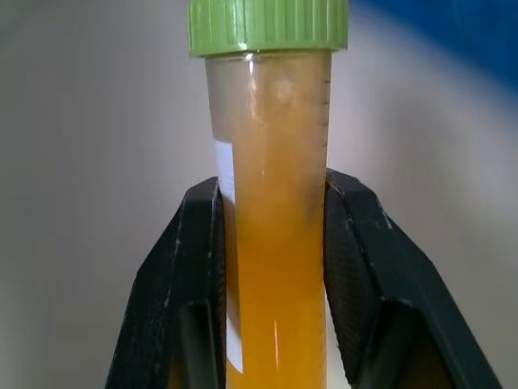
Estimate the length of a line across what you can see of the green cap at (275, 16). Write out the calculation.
Real size ≈ 3.2 cm
Endpoints: (188, 20), (347, 13)
Apparent size = sqrt((347 - 188)^2 + (20 - 13)^2) = 159 px
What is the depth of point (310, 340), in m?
0.087
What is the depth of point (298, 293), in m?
0.082
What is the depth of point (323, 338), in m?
0.093
